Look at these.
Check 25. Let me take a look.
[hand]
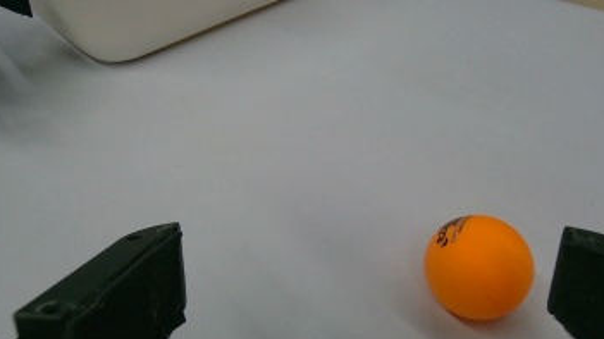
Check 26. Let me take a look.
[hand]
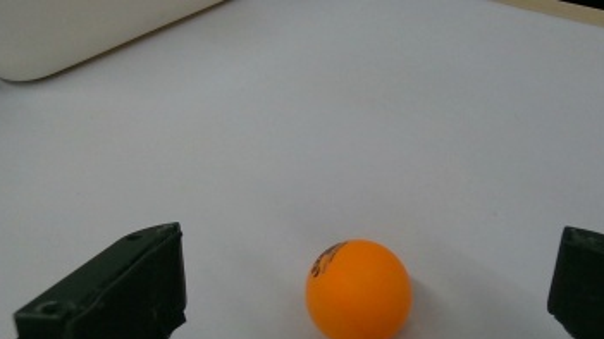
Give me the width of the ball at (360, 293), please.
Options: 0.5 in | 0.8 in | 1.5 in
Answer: 1.5 in
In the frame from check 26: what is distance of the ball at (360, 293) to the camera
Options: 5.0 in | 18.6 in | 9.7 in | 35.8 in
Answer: 5.0 in
